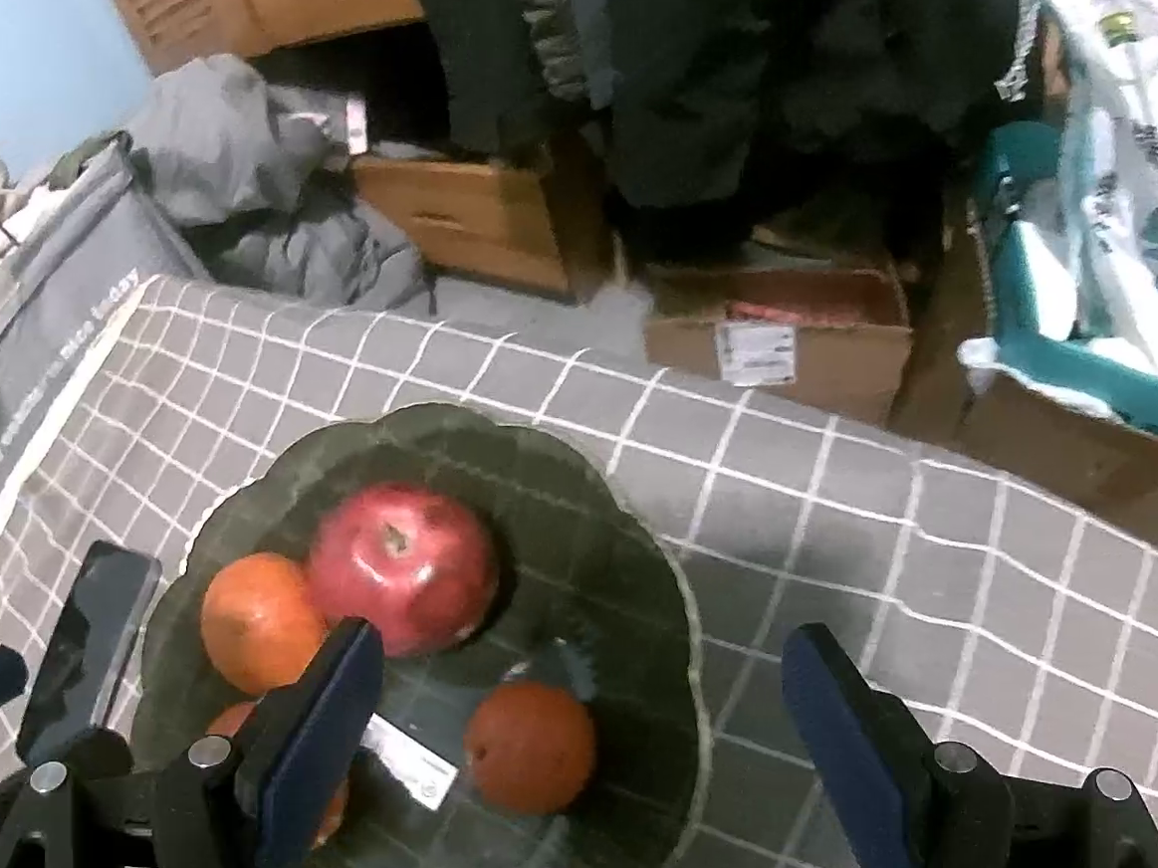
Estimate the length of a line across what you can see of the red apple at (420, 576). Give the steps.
Actual size: about 7.0 cm
Opposite edges: (325, 518), (484, 615)
Size in the image = sqrt((484 - 325)^2 + (615 - 518)^2) = 186 px
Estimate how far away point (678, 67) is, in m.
0.332
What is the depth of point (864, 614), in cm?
19.9
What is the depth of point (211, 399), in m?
0.347
